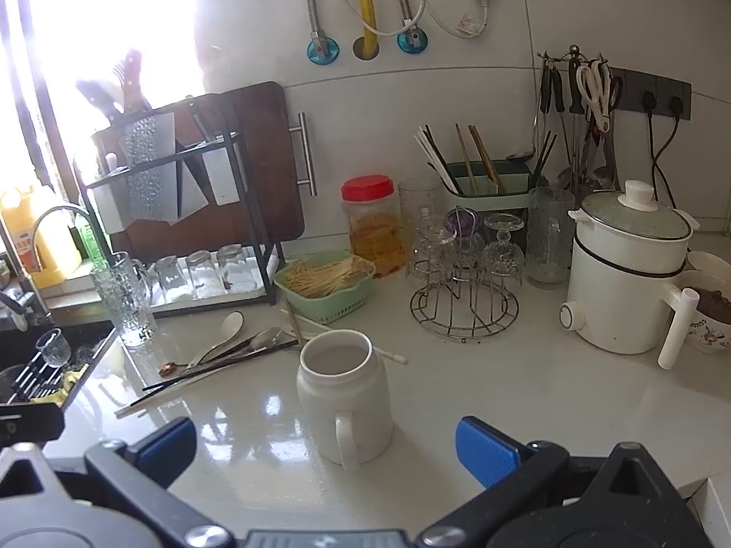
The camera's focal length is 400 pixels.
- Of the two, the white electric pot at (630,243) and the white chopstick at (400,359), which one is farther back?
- It's the white chopstick.
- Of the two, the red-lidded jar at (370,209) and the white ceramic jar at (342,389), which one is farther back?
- It's the red-lidded jar.
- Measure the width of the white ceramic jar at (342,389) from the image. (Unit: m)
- It's about 0.084m across.
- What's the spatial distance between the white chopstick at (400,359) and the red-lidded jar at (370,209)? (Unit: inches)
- They're about 11.3in apart.
